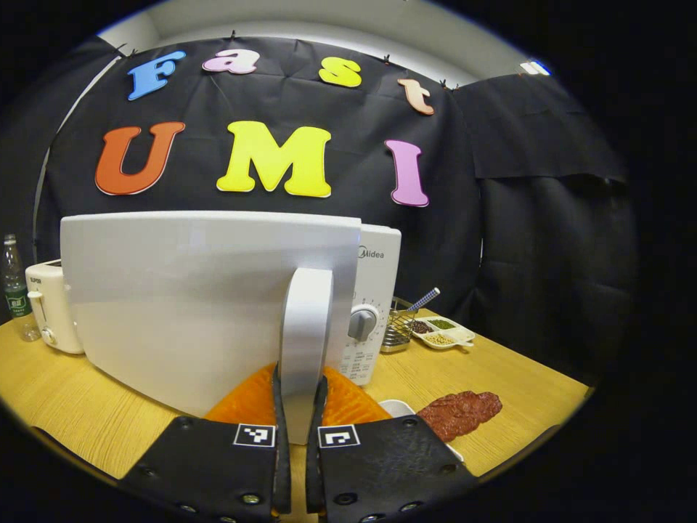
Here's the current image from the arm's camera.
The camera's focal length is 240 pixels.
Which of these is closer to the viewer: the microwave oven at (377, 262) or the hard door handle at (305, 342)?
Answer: the hard door handle
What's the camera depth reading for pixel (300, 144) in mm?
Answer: 620 mm
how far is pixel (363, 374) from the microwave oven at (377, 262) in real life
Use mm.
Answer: 177 mm
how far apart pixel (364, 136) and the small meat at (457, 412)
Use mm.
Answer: 837 mm
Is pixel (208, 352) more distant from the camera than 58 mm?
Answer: yes
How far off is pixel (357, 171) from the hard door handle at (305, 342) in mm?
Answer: 694 mm
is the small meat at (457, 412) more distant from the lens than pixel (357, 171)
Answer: no
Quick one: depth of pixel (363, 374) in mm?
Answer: 283 mm
